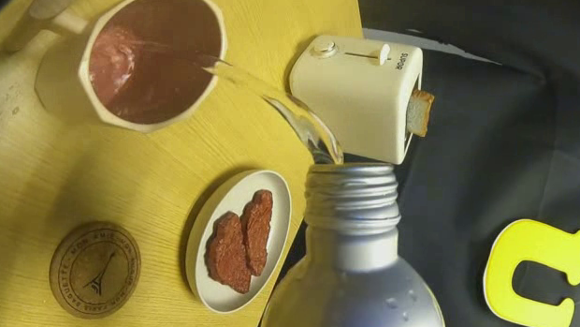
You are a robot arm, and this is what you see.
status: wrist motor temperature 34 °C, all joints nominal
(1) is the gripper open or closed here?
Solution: Can't tell, no gripper jaws are visible in the picture.
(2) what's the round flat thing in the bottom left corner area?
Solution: It's a brown coaster with a tower design and lettering on it.
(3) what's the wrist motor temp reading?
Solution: The wrist motor temperature is 34 °C.
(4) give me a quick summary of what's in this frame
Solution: Clear liquid streams between a silver bottle and a pale cup over a wooden table that also holds a toaster with bread, a plate of reddish-brown meat-like pieces and a round brown coaster.
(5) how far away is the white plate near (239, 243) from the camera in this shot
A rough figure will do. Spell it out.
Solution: Three hundred seventy-five millimetres
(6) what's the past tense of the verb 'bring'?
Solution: Brought
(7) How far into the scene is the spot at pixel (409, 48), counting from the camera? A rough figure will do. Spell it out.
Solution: Three hundred fifty-two millimetres
